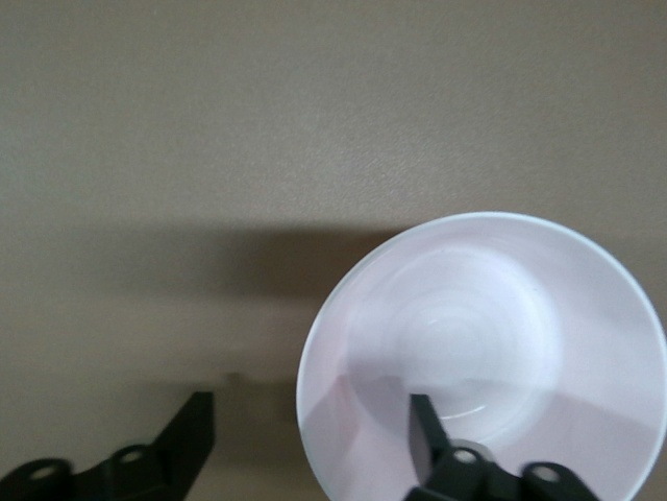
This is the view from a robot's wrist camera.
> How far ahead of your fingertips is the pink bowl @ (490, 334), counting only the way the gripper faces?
11 mm.
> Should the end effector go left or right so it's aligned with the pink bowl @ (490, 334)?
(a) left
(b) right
b
